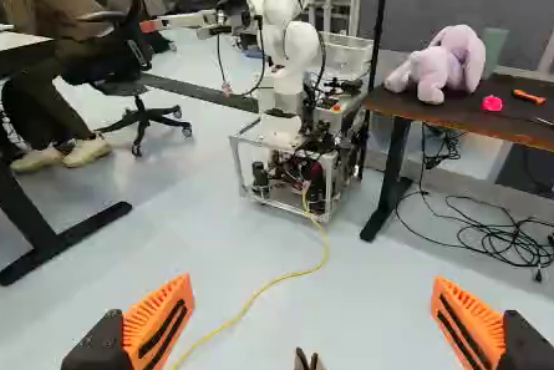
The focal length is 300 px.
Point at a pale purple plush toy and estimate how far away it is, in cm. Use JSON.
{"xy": [452, 60], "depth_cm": 98.5}
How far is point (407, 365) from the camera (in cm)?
97.8
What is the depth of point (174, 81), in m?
3.067
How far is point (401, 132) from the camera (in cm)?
123.2
